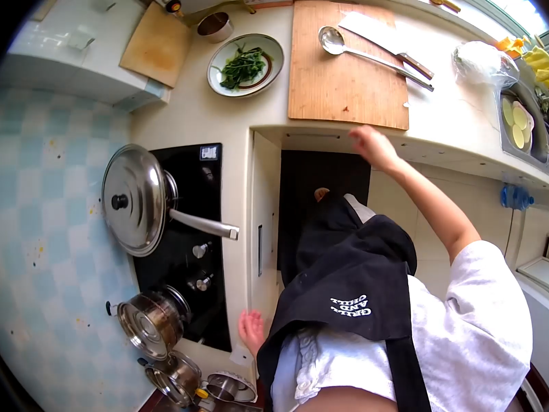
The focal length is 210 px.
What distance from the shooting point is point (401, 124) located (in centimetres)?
47.5

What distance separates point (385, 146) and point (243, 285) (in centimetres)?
56.2

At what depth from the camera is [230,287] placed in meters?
0.650

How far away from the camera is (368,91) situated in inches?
18.95

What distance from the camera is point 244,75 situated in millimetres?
531

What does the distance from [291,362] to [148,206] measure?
1.679ft

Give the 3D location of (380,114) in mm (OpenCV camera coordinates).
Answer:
(283, -252, 484)

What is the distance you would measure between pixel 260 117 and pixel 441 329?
603 millimetres

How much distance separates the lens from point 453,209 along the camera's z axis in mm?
272

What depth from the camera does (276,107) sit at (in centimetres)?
54.9

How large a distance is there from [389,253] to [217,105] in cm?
62.3

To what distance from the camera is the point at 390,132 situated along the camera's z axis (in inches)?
19.97

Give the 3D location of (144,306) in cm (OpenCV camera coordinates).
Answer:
(-43.5, 32.0, 54.1)

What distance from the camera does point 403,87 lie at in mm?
453

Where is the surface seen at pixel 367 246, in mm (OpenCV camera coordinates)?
(194, 84, 406)

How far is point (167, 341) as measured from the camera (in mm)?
520
